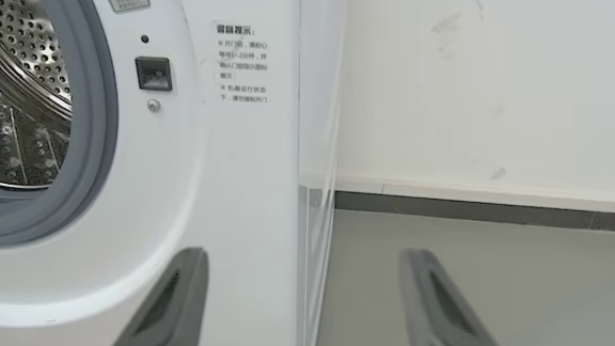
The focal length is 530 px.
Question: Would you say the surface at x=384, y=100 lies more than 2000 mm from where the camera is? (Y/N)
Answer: N

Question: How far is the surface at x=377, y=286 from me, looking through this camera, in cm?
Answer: 88.8

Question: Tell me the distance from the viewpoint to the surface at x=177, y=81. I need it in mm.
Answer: 359

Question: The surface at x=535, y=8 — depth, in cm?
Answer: 85.3

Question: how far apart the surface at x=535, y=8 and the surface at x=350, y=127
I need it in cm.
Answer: 35.1

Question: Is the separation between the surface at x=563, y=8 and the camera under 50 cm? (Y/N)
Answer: N

